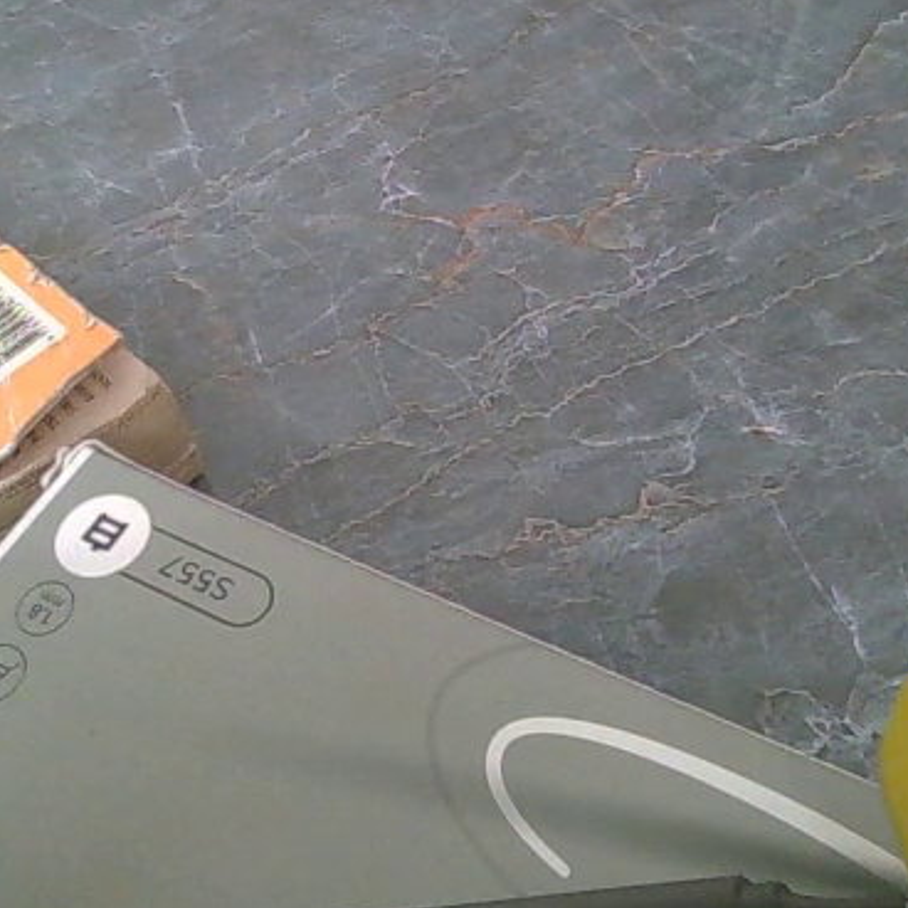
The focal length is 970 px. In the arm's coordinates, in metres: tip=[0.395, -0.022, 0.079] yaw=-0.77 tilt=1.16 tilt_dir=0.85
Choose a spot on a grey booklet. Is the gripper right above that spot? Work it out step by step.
Grey booklet: pixel (341, 761)
Going straight down, the gripper lands at: (425, 803)
Gap right in the picture ≈ -0.010 m
Gap up in the picture ≈ 0.006 m
Picture right, in the arm's axes = (cos(yaw), sin(yaw)) = (cos(-0.77), sin(-0.77)) = (0.718, -0.696)
Picture up, in the arm's axes = (-sin(yaw), cos(yaw)) = (0.696, 0.718)
Move = gap right · picture right + gap up · picture up = -0.010 · (0.718, -0.696) + 0.006 · (0.696, 0.718) = (-0.003, 0.011) m
New position = tip + move = (0.395, -0.022) + (-0.003, 0.011) = (0.392, -0.011) m
Length of the move = √((-0.003)² + 0.011²) = 0.011 m
Lined up (within 0.02 m)? 0.011 < 0.02, so yes
